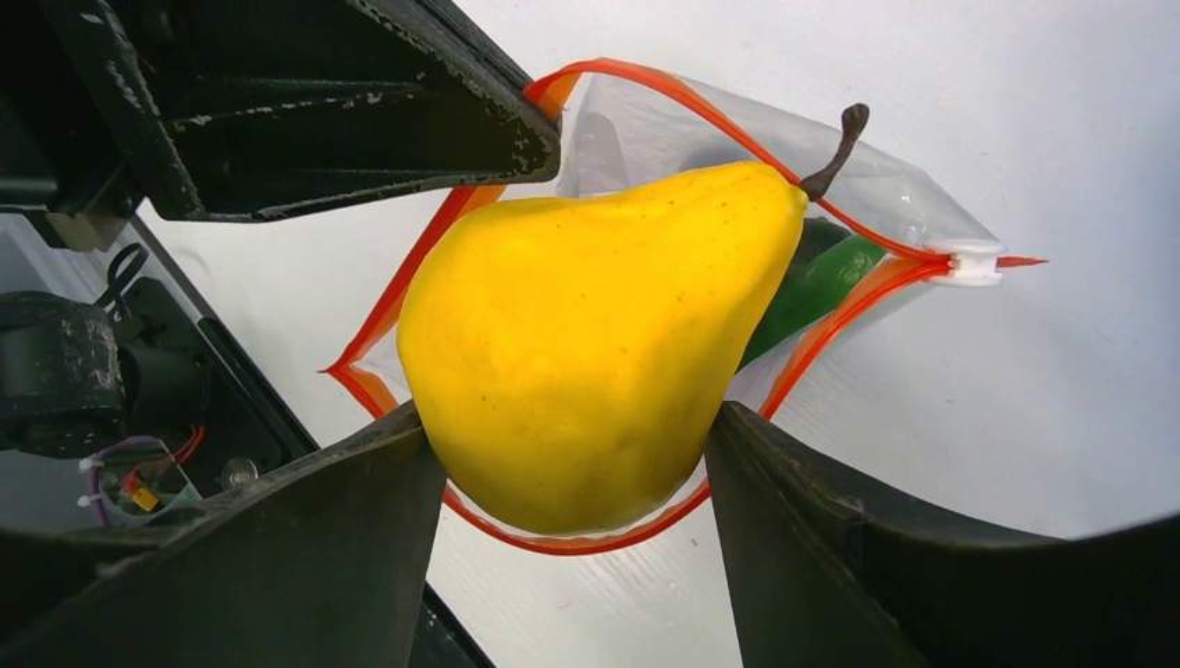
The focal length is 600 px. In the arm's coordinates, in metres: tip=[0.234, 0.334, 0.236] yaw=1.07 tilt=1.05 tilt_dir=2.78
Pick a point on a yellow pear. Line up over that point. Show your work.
Yellow pear: pixel (583, 306)
Spot straight below the gripper: (575, 404)
Error right in the picture ~ 0.012 m
Error up in the picture ~ 0.016 m
Picture right, in the arm's axes = (cos(yaw), sin(yaw)) = (cos(1.07), sin(1.07)) = (0.480, 0.877)
Picture up, in the arm's axes = (-sin(yaw), cos(yaw)) = (-0.877, 0.480)
Move = error right * picture right + error up * picture up = 0.012 * (0.480, 0.877) + 0.016 * (-0.877, 0.480) = (-0.008, 0.018) m
Target = tip + move = (0.234, 0.334) + (-0.008, 0.018) = (0.226, 0.352) m
Distance to move = sqrt((-0.008)**2 + 0.018**2) = 0.01970 m
Lined up before moving (within 0.02 m)? 0.01970 < 0.02, so yes
